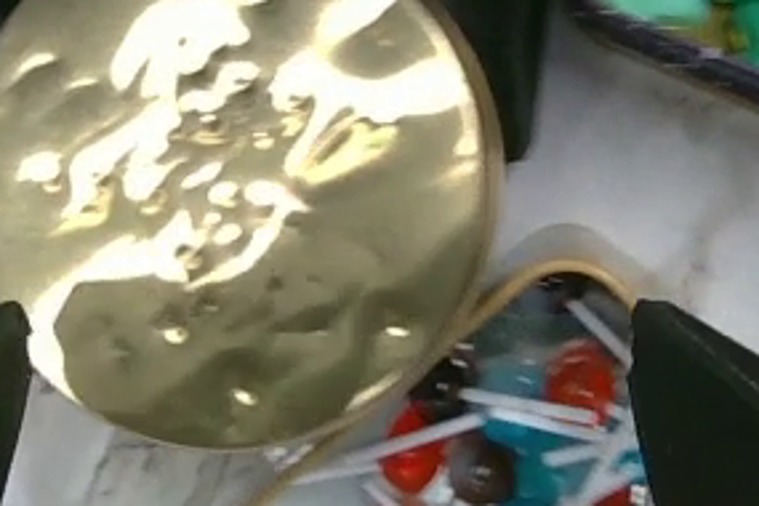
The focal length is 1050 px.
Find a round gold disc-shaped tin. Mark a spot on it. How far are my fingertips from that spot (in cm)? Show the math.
Where the fingertips would meet: pixel (324, 330), depth ≈ 14.9 cm
Round gold disc-shaped tin: pixel (227, 174), depth ≈ 15.5 cm
Ahead = object depth − fingertip depth = 15.5 − 14.9 = 0.6 cm
Right of the fingertips ≈ -1.4 cm
Down from the fingertips ≈ -2.2 cm
Straight-line distance = √(ahead² + right² + down²) = √(0.6² + (-1.4)² + (-2.2)²) = 2.7 cm
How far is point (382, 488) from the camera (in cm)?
21.9
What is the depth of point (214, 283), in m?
0.156
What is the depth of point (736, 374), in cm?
11.1
